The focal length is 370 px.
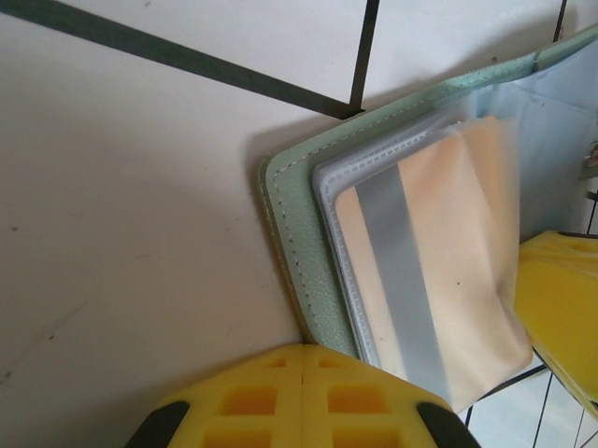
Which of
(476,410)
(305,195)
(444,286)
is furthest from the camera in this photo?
(476,410)

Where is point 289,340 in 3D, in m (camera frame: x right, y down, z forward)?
(-0.002, 0.028, 0.089)

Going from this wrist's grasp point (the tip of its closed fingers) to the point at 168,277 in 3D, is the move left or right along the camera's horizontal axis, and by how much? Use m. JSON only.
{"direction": "left", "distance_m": 0.025}

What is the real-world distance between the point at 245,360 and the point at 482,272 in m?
0.076

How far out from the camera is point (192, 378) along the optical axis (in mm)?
76

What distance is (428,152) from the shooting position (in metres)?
0.091

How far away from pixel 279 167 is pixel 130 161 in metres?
0.028

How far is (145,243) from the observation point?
65 millimetres

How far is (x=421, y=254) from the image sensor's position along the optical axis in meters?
0.095

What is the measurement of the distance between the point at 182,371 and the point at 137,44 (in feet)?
0.198

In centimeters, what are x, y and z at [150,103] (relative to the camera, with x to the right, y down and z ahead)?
(-2.4, -2.0, 6.1)

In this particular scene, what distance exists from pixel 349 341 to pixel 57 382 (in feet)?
0.198

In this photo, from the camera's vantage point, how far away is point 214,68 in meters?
0.066

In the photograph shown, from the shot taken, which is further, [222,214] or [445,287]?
[445,287]

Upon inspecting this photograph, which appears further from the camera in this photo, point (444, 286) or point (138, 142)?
point (444, 286)

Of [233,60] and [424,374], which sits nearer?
[233,60]

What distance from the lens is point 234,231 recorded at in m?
0.075

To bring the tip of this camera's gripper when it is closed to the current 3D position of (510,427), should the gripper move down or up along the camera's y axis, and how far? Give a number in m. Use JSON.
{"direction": "down", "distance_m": 0.074}

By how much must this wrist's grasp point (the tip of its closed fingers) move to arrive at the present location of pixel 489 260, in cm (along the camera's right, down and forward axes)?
(5.8, -2.3, 2.0)

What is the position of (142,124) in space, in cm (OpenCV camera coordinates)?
(-2.6, -1.7, 6.1)

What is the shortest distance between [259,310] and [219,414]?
0.081ft

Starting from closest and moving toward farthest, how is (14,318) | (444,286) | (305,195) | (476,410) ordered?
(14,318) < (305,195) < (444,286) < (476,410)

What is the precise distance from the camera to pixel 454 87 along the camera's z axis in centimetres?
10.5

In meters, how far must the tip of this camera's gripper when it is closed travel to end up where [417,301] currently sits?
0.033

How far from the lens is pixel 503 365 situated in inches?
5.00

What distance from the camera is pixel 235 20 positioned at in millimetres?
67

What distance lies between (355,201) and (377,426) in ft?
0.142
